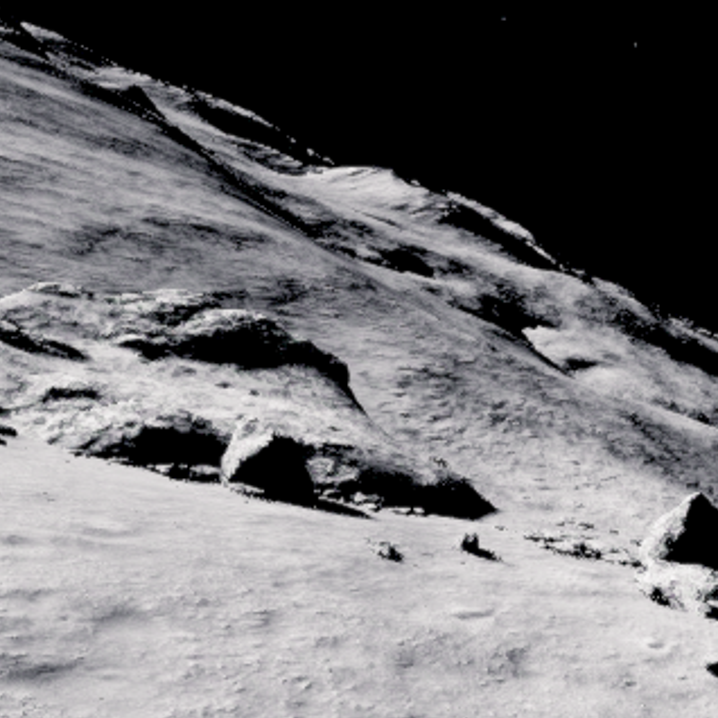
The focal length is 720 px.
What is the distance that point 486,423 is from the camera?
197 ft

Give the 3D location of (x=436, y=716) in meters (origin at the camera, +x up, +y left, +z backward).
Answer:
(-4.75, -1.03, -8.85)

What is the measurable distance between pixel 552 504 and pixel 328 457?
18109mm

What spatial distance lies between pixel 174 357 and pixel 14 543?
28.6 meters

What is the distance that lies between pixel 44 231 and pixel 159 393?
42192 mm

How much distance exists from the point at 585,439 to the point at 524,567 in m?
51.9

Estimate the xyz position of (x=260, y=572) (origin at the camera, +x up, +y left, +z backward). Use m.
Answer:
(-3.82, 1.71, -12.43)

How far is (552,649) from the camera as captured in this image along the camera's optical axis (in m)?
11.9

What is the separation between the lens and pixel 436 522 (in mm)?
23638

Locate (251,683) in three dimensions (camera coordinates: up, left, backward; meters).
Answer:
(-4.05, 1.32, -8.54)

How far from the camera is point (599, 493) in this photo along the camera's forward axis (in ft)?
153

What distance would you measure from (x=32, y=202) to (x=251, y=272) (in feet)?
70.2

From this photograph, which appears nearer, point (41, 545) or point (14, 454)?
point (41, 545)

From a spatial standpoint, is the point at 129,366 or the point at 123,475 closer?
the point at 123,475

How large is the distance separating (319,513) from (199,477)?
3.87 meters

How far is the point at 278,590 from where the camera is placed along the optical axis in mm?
11769

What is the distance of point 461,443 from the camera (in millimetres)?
51965

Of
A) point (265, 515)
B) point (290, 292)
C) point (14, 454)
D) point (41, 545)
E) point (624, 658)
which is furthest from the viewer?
point (290, 292)

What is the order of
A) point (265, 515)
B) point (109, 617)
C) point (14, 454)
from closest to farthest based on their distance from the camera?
point (109, 617) < point (265, 515) < point (14, 454)

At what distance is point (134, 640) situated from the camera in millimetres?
8950

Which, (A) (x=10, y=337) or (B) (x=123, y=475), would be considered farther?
(A) (x=10, y=337)

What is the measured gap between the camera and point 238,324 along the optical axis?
148ft

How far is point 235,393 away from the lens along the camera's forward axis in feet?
113
